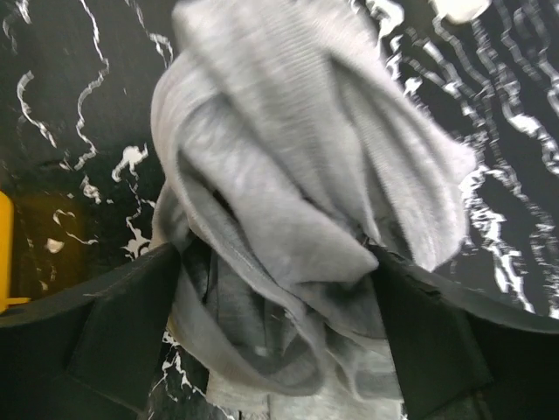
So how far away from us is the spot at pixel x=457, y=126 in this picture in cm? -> 24.2 cm
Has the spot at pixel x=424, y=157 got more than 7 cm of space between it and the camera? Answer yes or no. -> yes
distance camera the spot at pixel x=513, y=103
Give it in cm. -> 26.4 cm
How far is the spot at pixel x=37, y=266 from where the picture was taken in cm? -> 15.3 cm
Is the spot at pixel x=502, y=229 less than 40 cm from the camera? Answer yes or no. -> yes
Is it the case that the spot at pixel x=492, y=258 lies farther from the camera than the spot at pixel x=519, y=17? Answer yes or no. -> no
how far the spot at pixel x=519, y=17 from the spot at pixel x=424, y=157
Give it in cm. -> 26.7 cm
